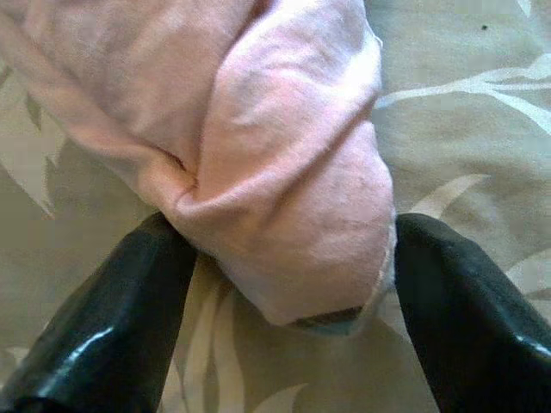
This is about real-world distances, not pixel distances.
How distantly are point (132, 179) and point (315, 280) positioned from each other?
5.3cm

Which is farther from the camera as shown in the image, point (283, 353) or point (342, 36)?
point (283, 353)

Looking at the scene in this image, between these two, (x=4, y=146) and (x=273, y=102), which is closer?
(x=273, y=102)

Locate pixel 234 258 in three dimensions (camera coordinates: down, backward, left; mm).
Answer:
(12, -73, 8)

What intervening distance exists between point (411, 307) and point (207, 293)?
2.36 inches

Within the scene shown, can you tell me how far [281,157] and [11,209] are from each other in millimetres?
95

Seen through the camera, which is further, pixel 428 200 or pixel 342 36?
pixel 428 200

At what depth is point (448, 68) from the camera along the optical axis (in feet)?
0.382

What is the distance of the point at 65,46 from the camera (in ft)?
0.229

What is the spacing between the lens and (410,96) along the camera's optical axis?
113mm

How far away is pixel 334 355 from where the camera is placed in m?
0.105

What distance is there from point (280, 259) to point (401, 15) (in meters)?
0.103

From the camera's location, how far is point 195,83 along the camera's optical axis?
0.067 meters

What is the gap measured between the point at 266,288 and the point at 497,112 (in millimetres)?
98

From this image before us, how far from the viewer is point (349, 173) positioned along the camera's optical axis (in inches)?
2.74

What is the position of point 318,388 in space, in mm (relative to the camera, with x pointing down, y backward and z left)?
(59, -109, -14)

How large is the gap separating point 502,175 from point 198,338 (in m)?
0.110

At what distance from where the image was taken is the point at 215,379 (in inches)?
4.36

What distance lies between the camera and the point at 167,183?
0.075 m

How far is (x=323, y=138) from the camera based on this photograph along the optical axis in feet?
0.217

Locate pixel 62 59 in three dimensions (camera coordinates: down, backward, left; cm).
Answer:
(-3.1, -7.3, 4.5)
